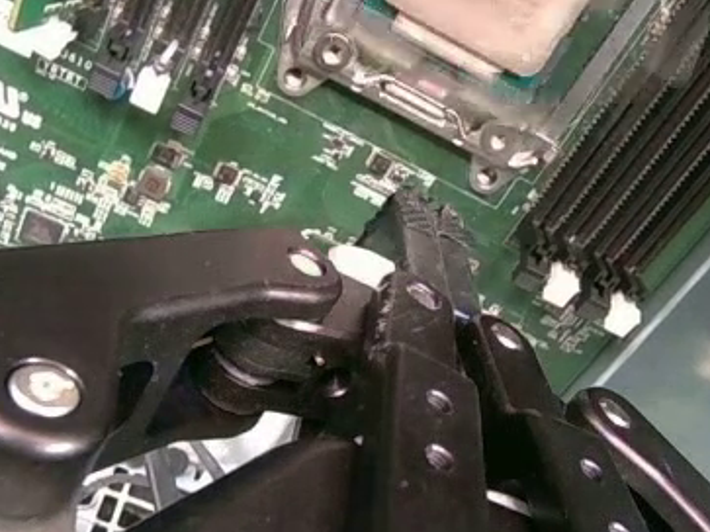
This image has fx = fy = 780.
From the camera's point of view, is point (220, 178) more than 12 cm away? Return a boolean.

true

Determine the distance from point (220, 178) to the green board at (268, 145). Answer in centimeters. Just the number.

1.6

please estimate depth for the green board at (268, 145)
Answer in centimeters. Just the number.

20.3

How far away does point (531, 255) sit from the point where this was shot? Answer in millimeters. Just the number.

203

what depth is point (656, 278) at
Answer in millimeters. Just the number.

220

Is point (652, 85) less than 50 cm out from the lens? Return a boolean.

true

